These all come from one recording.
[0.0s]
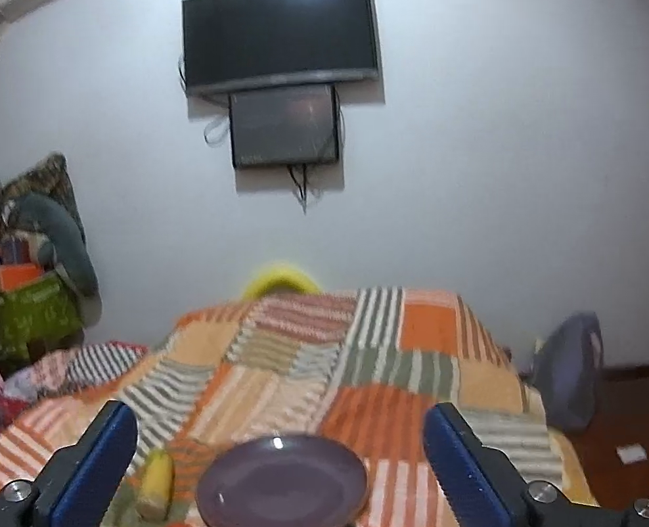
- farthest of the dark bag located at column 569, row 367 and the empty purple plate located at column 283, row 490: The dark bag
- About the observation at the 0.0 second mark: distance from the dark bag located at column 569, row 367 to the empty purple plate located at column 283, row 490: 1.33 metres
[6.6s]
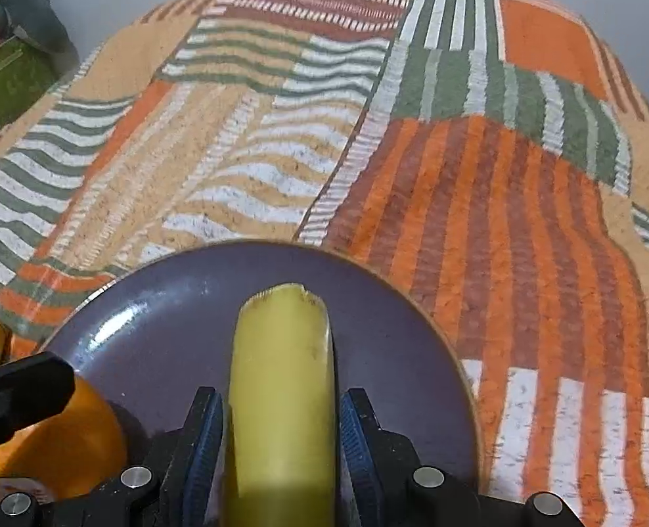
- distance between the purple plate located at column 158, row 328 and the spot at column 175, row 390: 0.03 metres
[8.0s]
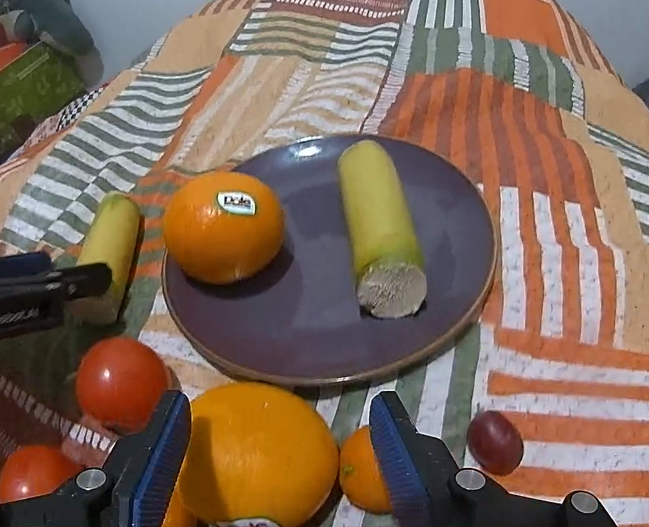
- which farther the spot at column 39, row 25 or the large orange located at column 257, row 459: The spot at column 39, row 25
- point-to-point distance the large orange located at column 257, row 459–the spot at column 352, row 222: 0.13 metres
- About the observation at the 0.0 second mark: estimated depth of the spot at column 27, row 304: 1.31 metres
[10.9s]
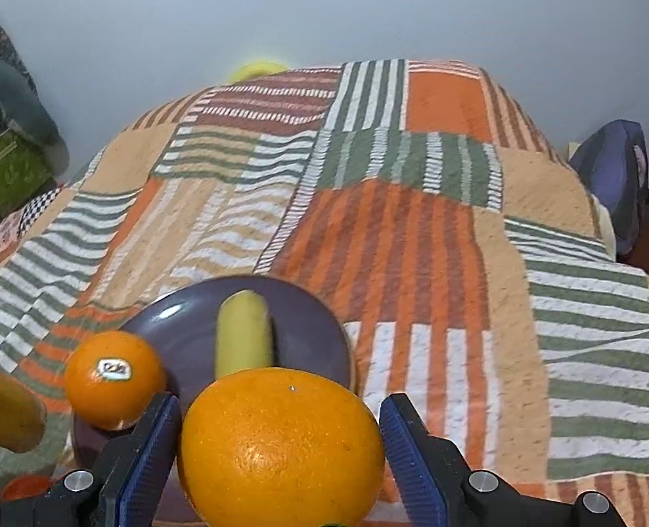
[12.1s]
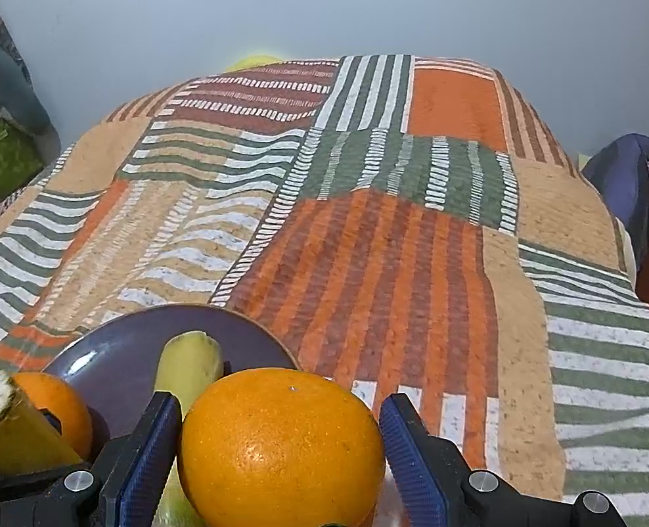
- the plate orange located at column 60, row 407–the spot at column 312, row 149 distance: 0.33 metres
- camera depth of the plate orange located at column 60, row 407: 0.16 metres
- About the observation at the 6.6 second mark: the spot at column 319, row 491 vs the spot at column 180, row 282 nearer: The spot at column 319, row 491
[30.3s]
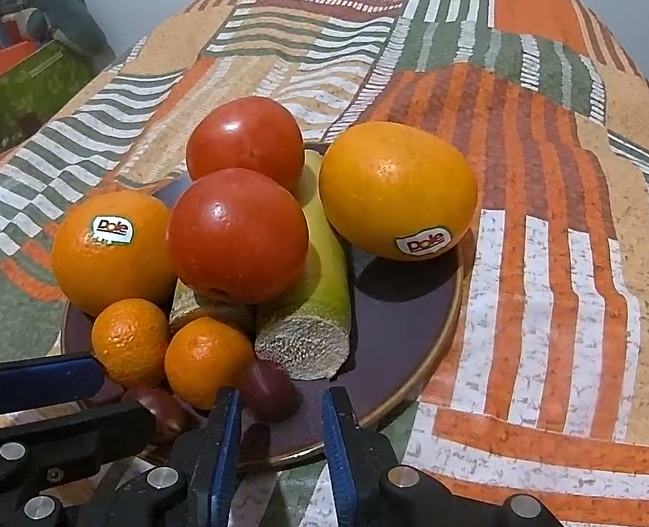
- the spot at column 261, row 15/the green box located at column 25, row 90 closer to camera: The spot at column 261, row 15
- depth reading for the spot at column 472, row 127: 0.27 metres
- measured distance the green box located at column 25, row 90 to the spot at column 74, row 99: 1.09 metres
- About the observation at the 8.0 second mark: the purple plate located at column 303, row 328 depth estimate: 0.20 metres
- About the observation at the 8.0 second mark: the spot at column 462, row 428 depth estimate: 0.16 metres
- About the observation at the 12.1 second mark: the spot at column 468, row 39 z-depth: 1.04 metres
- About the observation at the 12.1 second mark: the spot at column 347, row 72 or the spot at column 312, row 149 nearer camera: The spot at column 312, row 149
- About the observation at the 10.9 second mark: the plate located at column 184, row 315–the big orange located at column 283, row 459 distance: 0.23 metres
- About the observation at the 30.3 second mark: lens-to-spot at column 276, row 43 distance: 0.38 metres
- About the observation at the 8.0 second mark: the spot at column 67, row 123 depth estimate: 0.78 metres
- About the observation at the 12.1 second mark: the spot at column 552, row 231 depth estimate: 0.33 metres
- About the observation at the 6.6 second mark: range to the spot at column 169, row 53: 0.34 metres
